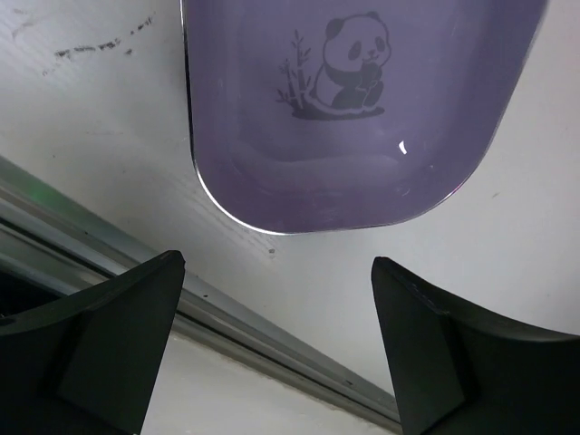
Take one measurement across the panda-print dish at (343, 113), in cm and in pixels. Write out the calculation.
True size: about 14.5 cm
Opposite edges: (190, 116), (500, 116)
Apparent size = 500 - 190 = 310 px
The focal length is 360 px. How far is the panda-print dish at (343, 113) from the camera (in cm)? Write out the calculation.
Depth = focal length * true size / apparent size = 360 * 14.5 / 310 = 16.8 cm
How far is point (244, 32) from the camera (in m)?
0.148
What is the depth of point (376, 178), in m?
0.202
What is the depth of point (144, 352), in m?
0.113
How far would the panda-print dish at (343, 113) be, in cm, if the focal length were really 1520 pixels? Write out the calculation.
Depth = focal length * true size / apparent size = 1520 * 14.5 / 310 = 71.1 cm
